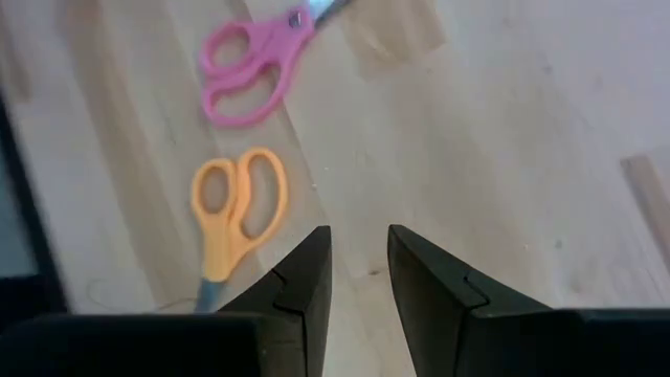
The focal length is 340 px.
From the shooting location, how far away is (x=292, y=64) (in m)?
0.180

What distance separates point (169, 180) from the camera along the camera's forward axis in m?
0.205

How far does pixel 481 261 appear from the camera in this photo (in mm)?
162

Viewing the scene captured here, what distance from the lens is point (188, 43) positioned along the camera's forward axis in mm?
200

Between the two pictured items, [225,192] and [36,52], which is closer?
[225,192]

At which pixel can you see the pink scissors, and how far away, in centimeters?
[257, 68], 18.3 centimeters

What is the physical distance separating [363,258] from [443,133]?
74mm

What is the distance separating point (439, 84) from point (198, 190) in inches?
5.62

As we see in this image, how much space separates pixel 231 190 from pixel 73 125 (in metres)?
0.127

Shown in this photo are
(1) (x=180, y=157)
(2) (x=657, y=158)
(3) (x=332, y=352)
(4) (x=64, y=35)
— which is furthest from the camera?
(4) (x=64, y=35)

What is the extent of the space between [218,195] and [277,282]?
13.9 cm

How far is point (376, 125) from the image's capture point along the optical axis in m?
0.173

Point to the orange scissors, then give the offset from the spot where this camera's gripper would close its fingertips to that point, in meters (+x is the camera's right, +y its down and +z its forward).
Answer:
(232,214), offset (-0.066, -0.003, 0.081)

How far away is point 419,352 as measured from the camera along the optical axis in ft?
0.289

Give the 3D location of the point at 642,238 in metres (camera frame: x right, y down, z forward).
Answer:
(0.134, 0.022, 0.146)

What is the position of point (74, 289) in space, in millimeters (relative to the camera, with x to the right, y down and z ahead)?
(-173, 69, 225)

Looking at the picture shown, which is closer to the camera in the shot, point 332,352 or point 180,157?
point 332,352

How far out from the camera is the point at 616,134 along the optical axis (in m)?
0.147

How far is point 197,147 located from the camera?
20.0 centimetres
